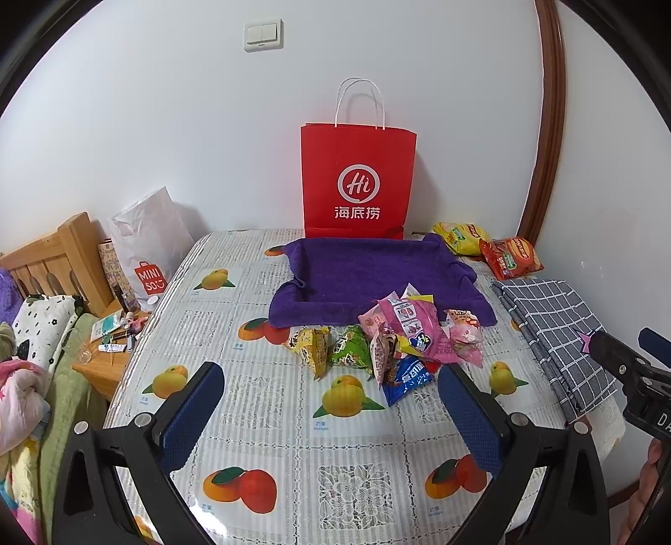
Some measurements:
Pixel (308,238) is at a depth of 539 mm.
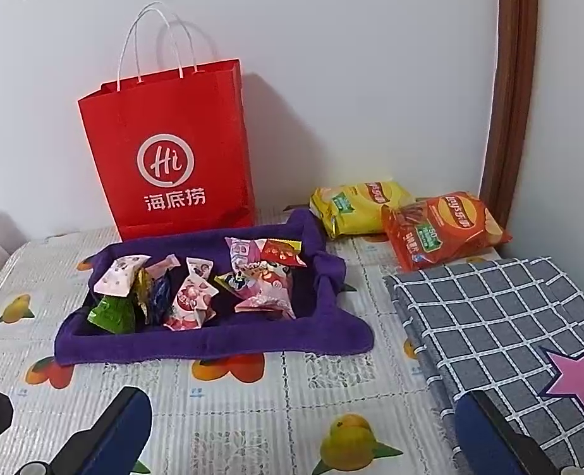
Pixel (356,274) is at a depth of 543 mm.
